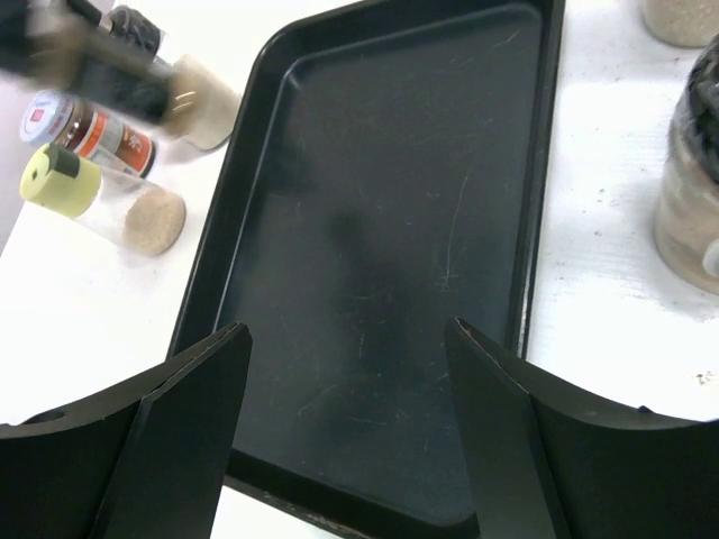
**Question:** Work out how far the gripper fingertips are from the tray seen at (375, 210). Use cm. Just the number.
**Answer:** 15.4

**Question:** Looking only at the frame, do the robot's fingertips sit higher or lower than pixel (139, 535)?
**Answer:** higher

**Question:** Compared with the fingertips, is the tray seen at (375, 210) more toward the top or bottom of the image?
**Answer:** top

